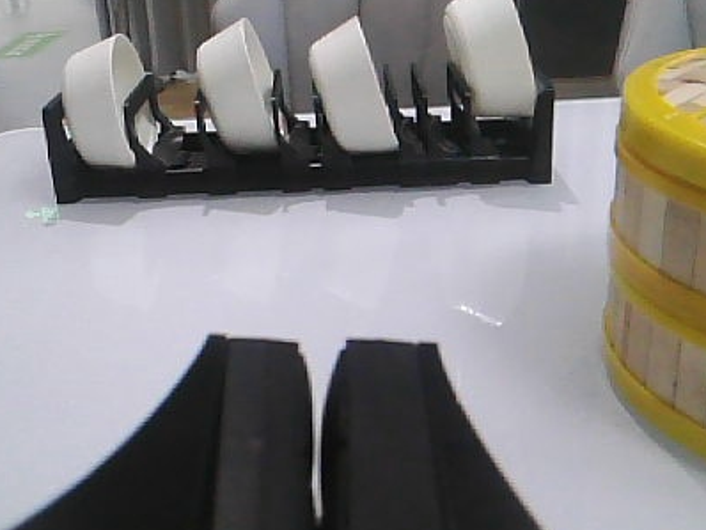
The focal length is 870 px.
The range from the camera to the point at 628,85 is 420 millimeters.
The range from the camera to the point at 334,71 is 664 millimeters.
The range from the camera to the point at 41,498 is 386 millimeters.
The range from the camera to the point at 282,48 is 1464 millimeters.
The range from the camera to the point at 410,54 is 1447 millimeters.
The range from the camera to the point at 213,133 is 756 millimeters.
